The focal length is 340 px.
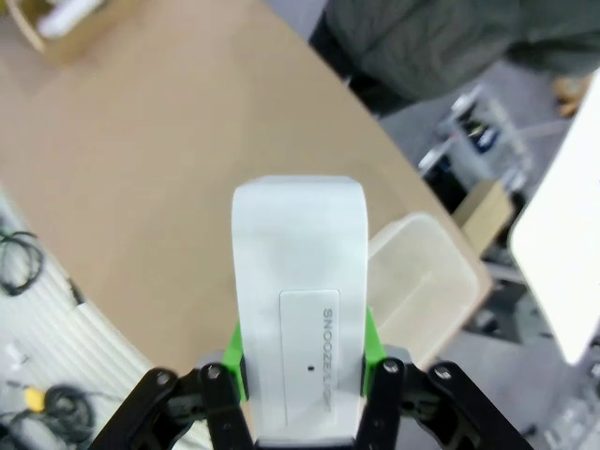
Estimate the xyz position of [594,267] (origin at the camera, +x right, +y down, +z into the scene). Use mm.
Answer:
(928, 112, 785)

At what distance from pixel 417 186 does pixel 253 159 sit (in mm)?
308

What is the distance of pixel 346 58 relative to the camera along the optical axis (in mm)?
757

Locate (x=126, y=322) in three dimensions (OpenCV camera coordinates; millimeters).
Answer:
(-304, 159, 530)

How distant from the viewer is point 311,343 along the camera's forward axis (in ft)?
0.372

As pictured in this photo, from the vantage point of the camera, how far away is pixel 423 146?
1661 mm

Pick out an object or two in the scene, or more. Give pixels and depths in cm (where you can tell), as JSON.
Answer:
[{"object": "clock", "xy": [300, 282], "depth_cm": 10.8}, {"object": "clear tub", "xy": [422, 282]}]

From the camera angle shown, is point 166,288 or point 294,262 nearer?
point 294,262

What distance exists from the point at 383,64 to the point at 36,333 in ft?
3.274

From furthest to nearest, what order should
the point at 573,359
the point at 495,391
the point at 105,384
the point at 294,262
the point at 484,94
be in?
1. the point at 495,391
2. the point at 484,94
3. the point at 573,359
4. the point at 105,384
5. the point at 294,262

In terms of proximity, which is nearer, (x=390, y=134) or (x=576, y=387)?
(x=390, y=134)

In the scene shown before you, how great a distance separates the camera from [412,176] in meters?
0.616

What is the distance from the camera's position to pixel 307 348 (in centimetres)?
11.4

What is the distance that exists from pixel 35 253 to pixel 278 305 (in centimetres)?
75.7

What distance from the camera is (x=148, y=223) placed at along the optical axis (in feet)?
1.738

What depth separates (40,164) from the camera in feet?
1.571

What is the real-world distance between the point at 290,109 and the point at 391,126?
119.6 centimetres

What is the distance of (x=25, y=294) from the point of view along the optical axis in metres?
0.597
